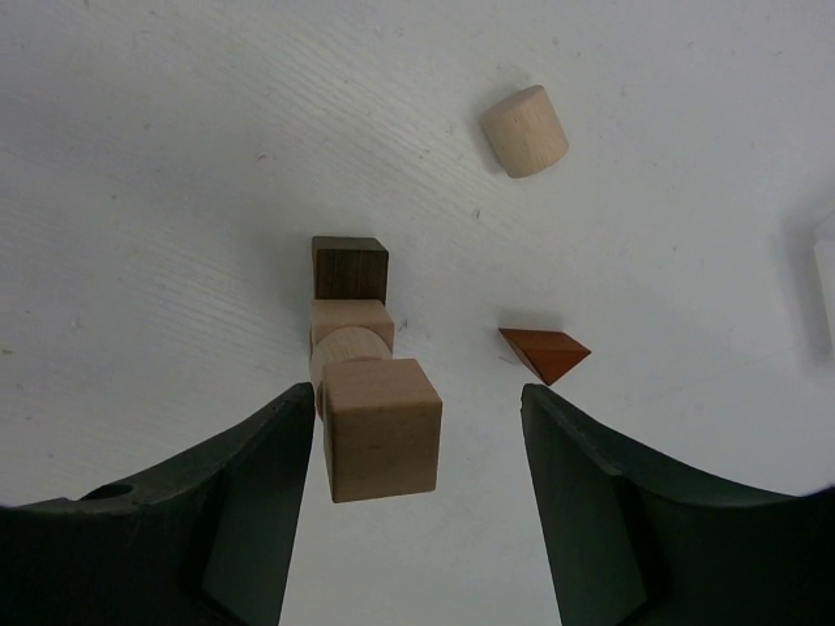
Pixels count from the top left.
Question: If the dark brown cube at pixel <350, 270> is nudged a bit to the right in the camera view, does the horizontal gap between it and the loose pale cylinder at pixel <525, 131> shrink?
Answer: yes

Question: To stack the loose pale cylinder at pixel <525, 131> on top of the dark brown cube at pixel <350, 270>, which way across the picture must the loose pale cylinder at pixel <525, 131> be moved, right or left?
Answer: left

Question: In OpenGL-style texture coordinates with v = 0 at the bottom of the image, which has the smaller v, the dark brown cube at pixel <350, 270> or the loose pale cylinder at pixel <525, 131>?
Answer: the dark brown cube

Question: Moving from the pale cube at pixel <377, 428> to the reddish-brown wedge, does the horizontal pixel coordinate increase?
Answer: yes

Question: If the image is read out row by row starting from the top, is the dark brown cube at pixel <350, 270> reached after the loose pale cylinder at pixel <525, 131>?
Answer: yes

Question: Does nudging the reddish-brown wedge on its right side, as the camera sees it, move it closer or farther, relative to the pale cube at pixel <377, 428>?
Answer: closer

